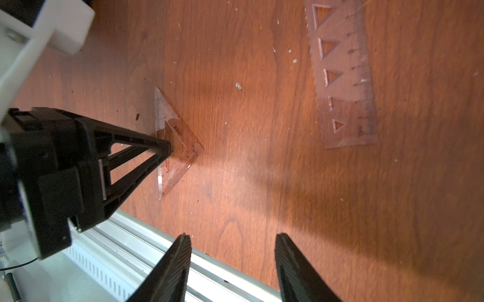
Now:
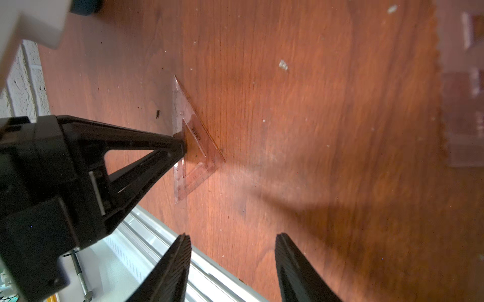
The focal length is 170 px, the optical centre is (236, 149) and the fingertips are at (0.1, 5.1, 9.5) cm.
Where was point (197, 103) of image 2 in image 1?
[176, 109]
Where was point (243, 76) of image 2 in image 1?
[211, 90]
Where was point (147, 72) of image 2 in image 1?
[129, 81]
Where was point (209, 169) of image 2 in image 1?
[189, 159]
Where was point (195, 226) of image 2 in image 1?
[168, 214]
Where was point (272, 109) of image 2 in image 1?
[231, 115]
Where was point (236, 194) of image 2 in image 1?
[205, 180]
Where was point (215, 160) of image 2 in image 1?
[195, 150]
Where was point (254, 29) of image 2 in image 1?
[220, 60]
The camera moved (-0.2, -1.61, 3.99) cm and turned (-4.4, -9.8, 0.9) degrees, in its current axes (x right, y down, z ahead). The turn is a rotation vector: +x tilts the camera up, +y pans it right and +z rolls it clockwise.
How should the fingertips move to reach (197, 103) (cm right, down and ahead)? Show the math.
In image 1: (176, 109)
Lens distortion: small
Corrected for the turn = (176, 109) rotated by (4.4, 9.8, -0.9) degrees = (206, 98)
Shift in x = 206 - 197 = 9 px, too small to triangulate
Depth by eye ≈ 13.6 cm
Right of the camera ≈ -3.1 cm
Down from the camera ≈ -3.4 cm
From the fingertips = (right, down, depth) - fingertips = (-3.1, -3.4, 13.6) - (0.1, 5.1, 9.5) = (-3.2, -8.5, 4.1) cm
Would the fingertips close on that exact spot? no
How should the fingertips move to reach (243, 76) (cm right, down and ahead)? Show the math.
In image 1: (211, 90)
Lens distortion: small
Corrected for the turn = (211, 90) rotated by (4.4, 9.8, -0.9) degrees = (239, 76)
Shift in x = 239 - 243 = -4 px, too small to triangulate
Depth by eye ≈ 10.9 cm
Right of the camera ≈ 0.5 cm
Down from the camera ≈ -4.4 cm
From the fingertips = (right, down, depth) - fingertips = (0.5, -4.4, 10.9) - (0.1, 5.1, 9.5) = (0.4, -9.5, 1.4) cm
Would the fingertips close on that exact spot? no
